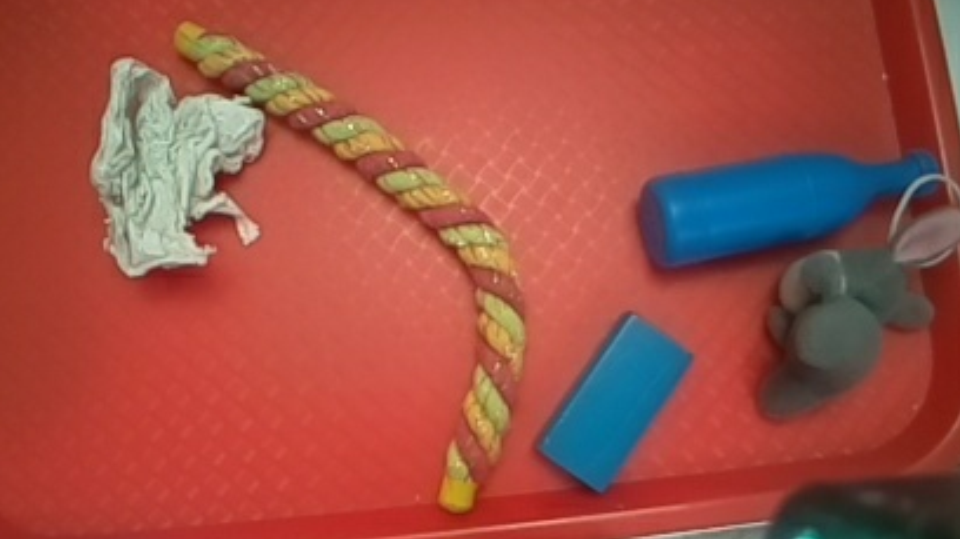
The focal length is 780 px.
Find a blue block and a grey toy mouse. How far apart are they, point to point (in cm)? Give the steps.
Blue block: pixel (610, 401), depth ≈ 28.1 cm
Grey toy mouse: pixel (843, 328), depth ≈ 26.7 cm
Gap across the image ≈ 8.3 cm
Depth gap = 28.1 - 26.7 = 1.4 cm
Distance = √(gap across the image² + depth gap²) = √(8.3² + 1.4²) = 8.4 cm
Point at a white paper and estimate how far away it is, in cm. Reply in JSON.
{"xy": [170, 168], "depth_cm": 27.5}
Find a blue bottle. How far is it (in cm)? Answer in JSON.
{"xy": [784, 203], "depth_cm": 27.5}
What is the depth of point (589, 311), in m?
0.29
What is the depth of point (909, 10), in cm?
29.3
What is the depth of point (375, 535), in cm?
27.5
